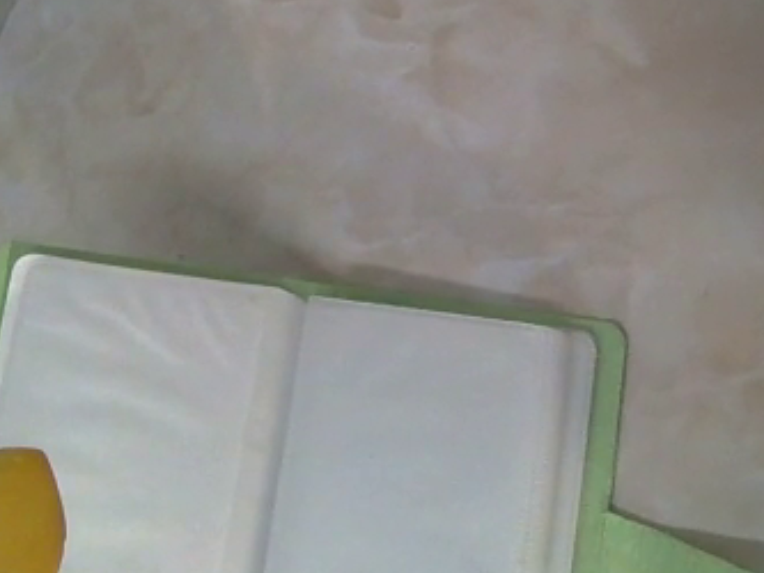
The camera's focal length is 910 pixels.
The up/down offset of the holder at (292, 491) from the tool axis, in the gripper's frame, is 3.7 inches down.
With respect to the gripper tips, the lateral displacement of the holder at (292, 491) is 2.0 inches to the left.
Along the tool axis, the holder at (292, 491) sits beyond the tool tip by 3.6 inches.
